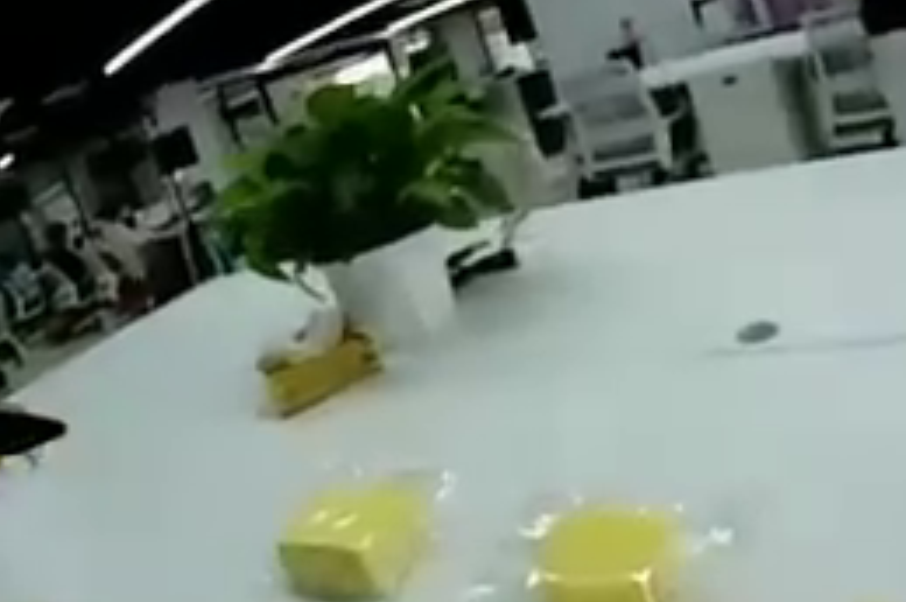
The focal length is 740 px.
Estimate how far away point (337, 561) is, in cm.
44.9
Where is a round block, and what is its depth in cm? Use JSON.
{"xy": [603, 568], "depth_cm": 34.9}
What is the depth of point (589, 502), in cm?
47.3
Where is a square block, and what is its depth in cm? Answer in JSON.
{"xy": [355, 537], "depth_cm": 45.4}
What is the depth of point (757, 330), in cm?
61.0
